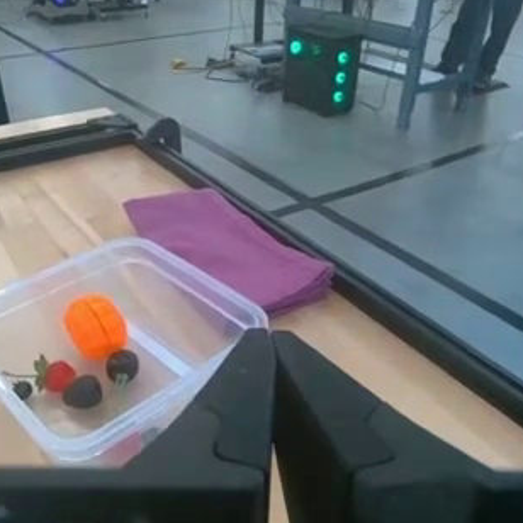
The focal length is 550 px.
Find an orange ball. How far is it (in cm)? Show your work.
Pixel: (95, 325)
Endpoints: (80, 299), (111, 352)
Size in pixels = √((111 − 80)² + (352 − 299)²) = 61 px
Real size ≈ 4.8 cm
Distance = focal length × real size / size in pixels = 550 × 4.8 / 61 = 43.3 cm
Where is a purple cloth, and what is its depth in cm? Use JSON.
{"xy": [191, 221], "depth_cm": 60.0}
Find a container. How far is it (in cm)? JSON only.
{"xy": [185, 313], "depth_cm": 45.4}
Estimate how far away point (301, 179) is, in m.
2.751
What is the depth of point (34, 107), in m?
3.615
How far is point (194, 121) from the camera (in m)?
3.452
